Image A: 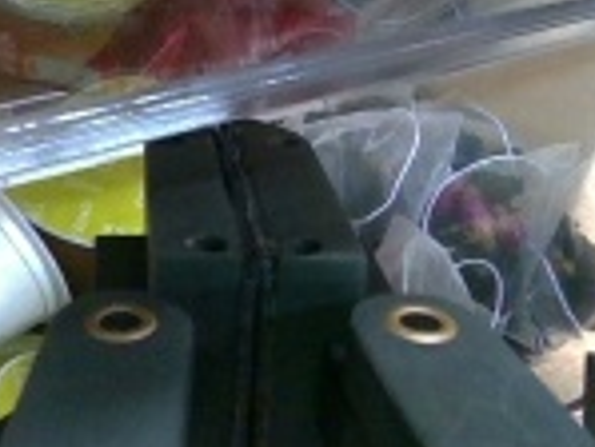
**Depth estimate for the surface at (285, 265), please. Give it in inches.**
3.3

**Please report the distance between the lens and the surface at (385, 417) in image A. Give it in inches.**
2.8

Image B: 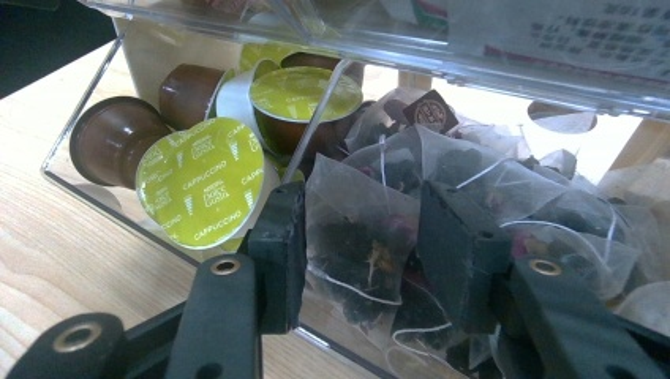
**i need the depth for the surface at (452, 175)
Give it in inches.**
5.4

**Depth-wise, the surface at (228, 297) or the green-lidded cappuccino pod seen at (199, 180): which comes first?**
surface at (228, 297)

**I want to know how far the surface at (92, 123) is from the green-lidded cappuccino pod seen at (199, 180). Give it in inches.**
3.3

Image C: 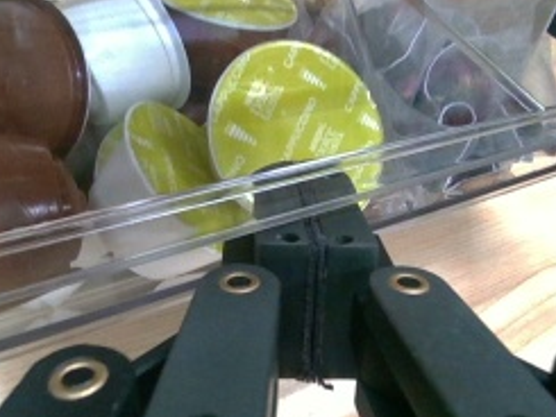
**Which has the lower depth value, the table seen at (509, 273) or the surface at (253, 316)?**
surface at (253, 316)

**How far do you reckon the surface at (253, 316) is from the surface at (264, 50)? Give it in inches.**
3.4

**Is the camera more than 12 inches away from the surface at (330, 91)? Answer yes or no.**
No

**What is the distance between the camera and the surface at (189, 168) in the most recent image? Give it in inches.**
5.5

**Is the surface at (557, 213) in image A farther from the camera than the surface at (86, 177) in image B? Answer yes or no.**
Yes

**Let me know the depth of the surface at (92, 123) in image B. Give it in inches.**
6.8

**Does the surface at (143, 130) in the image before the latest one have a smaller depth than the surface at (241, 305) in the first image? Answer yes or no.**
No

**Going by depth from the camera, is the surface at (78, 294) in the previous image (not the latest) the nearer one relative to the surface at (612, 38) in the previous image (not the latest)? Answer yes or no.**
No

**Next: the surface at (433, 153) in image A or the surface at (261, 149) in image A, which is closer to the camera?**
surface at (261, 149) in image A

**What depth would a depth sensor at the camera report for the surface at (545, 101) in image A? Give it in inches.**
11.1

